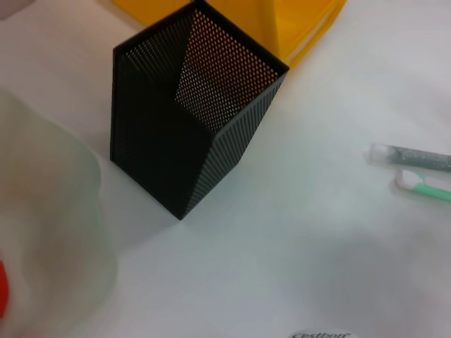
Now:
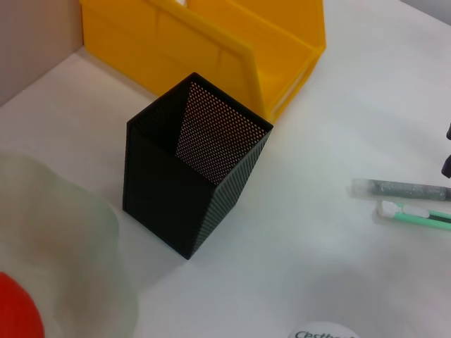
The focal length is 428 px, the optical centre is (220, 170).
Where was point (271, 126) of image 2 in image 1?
[287, 68]
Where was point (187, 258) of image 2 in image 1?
[180, 218]
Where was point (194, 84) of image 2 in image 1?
[198, 13]
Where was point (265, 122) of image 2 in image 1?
[279, 63]
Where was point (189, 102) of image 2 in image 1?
[192, 37]
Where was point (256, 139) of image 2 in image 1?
[268, 84]
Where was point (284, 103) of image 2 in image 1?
[301, 52]
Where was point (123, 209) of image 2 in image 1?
[111, 159]
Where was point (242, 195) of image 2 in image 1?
[246, 153]
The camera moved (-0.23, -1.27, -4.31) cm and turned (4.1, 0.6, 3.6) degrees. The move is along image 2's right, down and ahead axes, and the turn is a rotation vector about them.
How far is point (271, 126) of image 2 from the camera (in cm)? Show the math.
Match in image 1: (287, 68)
Lens distortion: small
Without the rotation = (287, 68) rotated by (-4.1, -0.6, -3.6) degrees = (276, 96)
Disparity in y = 96 - 126 = -30 px
Pixels from centre = 96 - 170 = -74 px
Depth = (focal length * move down - pixels from centre * move ahead) / disparity = (428 * (-1.27) - (-74) * (-4.31)) / (-30) = (-543.56 - 318.94) / (-30) = -862.5 / (-30) = 28.8 cm
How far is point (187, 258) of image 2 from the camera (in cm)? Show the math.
Match in image 1: (180, 218)
Lens distortion: small
Without the rotation = (180, 218) rotated by (-4.1, -0.6, -3.6) degrees = (179, 252)
Disparity in x = 179 - 187 = -8 px, too small to triangulate
Depth by eye: about 34.2 cm
